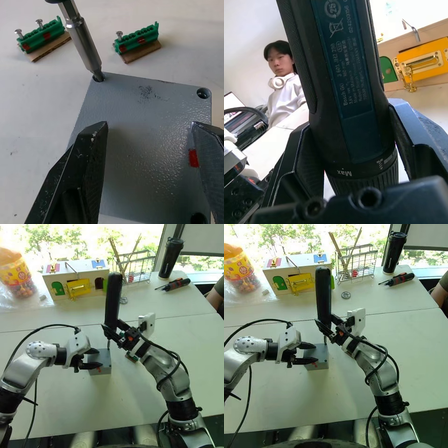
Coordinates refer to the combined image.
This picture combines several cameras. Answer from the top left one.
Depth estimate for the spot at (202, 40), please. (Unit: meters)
0.204 m.
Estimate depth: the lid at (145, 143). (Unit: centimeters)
9.6 cm.
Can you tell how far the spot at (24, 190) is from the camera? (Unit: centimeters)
14.8 cm.
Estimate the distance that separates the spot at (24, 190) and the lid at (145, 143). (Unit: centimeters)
10.3 cm.
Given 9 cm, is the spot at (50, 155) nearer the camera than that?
No.
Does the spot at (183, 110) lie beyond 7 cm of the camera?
Yes.
